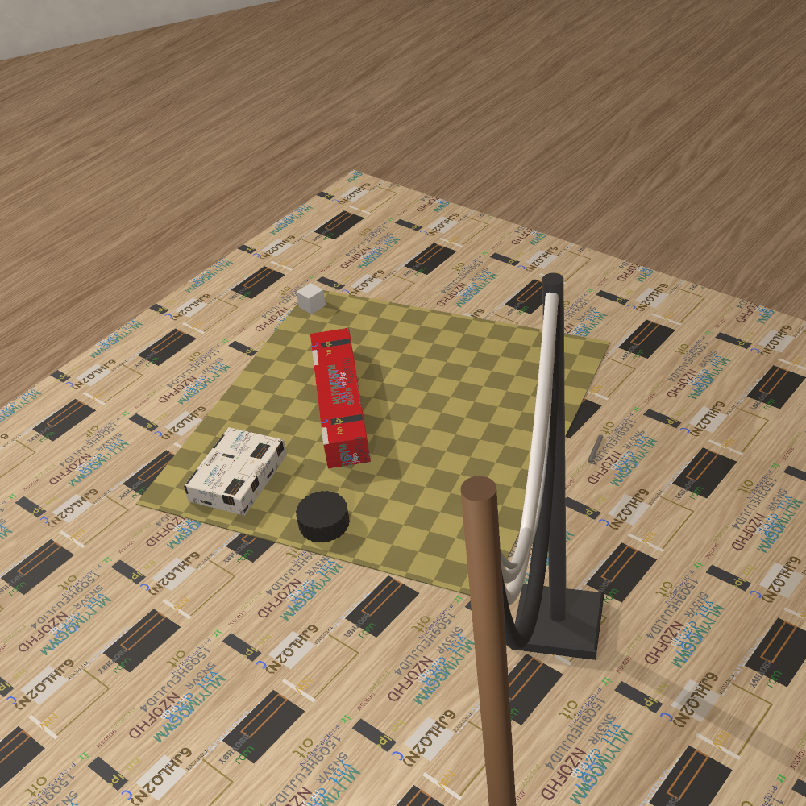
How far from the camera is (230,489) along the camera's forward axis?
3.948ft

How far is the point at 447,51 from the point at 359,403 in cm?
252.5

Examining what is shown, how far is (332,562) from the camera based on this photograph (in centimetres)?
114.8

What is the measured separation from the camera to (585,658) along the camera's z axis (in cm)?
103.1

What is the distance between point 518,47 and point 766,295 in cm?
140.0

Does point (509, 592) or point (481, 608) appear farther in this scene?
point (509, 592)

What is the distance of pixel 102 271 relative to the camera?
9.211 feet

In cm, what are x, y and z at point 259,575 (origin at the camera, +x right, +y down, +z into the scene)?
(-14.0, 16.8, 114.5)

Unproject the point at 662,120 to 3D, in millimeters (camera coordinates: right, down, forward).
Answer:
(684, -746, 3105)

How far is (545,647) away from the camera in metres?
1.034

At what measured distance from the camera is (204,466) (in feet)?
4.048

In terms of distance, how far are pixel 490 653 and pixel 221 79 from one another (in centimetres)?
317.4

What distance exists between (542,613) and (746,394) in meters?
0.386

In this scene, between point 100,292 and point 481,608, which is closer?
point 481,608

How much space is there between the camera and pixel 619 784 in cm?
93.9

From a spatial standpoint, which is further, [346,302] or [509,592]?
[346,302]

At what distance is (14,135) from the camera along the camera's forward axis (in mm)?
3406
